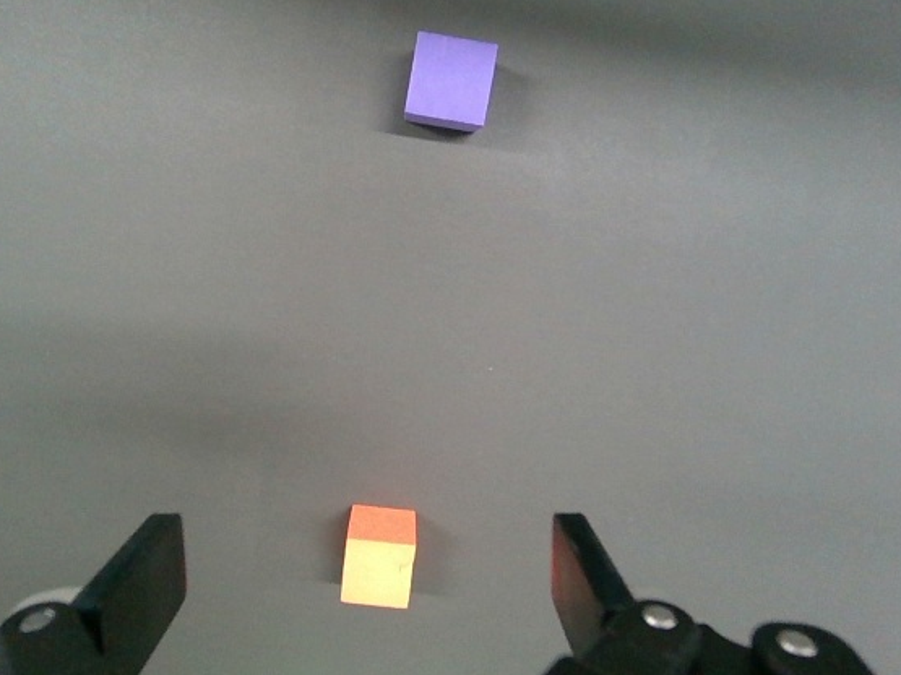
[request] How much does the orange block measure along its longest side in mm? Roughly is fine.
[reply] 85 millimetres
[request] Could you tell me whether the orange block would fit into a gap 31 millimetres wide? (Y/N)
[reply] N
